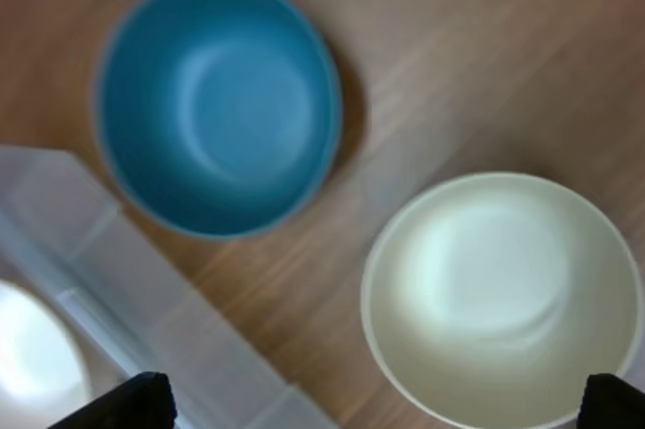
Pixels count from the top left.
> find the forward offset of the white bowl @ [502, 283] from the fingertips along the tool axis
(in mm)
255 millimetres
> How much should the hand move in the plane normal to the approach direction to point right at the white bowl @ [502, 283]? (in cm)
right 9.7 centimetres / down 13.3 centimetres
